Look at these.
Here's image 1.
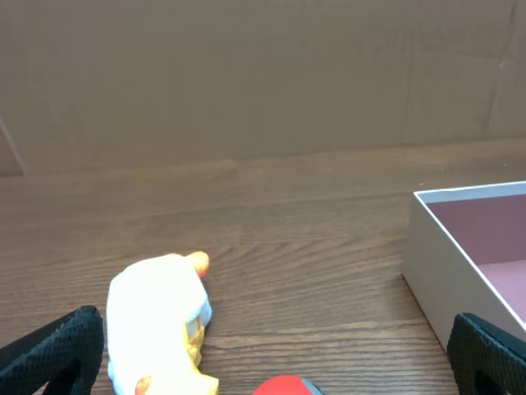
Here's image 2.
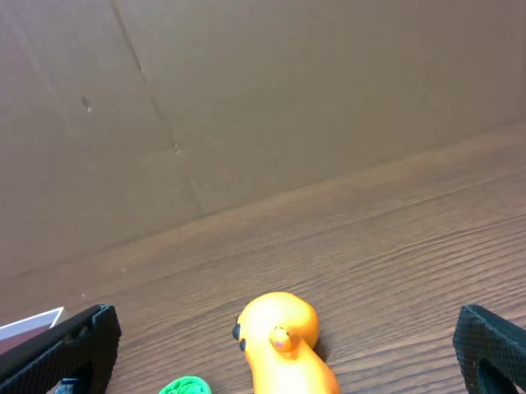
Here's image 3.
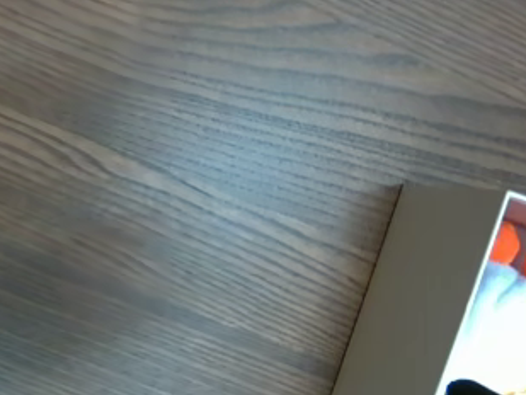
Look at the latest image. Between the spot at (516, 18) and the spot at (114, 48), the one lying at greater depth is the spot at (516, 18).
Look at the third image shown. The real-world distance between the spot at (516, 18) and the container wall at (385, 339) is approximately 21.7 cm.
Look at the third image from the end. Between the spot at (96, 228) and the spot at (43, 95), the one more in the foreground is the spot at (96, 228).
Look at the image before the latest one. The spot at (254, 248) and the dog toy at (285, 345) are 26.5 cm apart.
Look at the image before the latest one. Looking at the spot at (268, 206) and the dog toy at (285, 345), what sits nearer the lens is the dog toy at (285, 345).
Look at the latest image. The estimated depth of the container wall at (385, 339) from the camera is 31.5 cm.
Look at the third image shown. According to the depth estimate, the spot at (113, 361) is 31.4 cm from the camera.
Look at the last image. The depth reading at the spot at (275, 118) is 33.3 cm.
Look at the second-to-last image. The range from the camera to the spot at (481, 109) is 60.2 cm.
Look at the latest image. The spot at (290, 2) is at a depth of 33.2 cm.
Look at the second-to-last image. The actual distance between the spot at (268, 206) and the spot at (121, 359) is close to 31.8 cm.
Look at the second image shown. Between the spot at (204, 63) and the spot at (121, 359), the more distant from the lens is the spot at (204, 63).
